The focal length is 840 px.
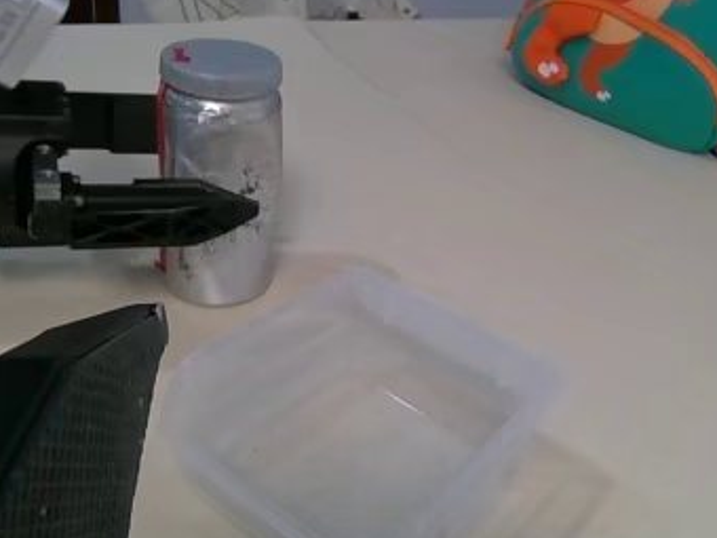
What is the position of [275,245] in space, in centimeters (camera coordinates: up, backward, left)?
(1.2, -43.0, 4.3)

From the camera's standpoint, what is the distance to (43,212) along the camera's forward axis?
313mm

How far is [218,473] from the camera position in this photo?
0.952 feet

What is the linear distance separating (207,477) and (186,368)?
0.062 m

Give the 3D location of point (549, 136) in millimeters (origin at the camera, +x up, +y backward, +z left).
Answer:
(98, -610, -141)

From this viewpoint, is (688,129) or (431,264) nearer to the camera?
(431,264)

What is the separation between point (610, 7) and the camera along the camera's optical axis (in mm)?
629

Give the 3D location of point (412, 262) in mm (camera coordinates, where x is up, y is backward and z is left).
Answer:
(3, -430, -28)

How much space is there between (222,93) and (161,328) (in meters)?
0.241

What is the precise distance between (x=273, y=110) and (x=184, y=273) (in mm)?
84

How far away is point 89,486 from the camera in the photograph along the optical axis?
7.9cm

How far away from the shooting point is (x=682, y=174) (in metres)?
0.579

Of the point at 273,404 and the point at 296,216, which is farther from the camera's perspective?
the point at 296,216

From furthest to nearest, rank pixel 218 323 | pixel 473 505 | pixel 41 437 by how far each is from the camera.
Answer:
pixel 218 323, pixel 473 505, pixel 41 437

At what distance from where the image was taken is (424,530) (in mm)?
283

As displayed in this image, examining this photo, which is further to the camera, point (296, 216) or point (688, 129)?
point (688, 129)

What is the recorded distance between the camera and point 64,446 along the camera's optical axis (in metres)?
0.074

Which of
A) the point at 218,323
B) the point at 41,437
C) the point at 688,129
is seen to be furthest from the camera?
the point at 688,129

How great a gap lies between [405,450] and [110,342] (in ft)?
0.785

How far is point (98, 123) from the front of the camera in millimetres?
378

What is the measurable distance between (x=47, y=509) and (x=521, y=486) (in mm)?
259

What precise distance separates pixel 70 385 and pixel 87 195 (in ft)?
0.858

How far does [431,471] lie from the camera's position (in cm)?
30.7
